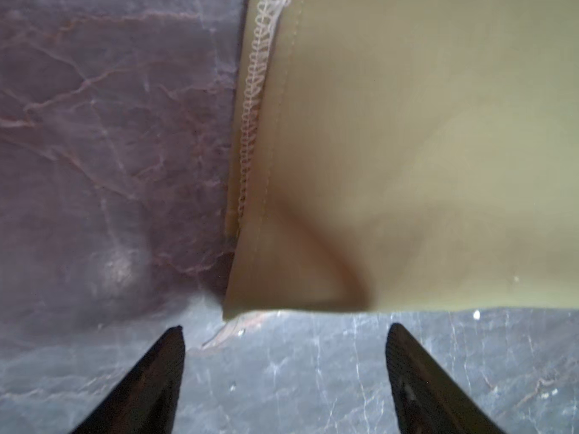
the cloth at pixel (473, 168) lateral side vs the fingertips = right
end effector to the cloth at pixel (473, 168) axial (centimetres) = 4.4
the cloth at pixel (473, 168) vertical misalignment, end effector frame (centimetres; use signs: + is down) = -3.9
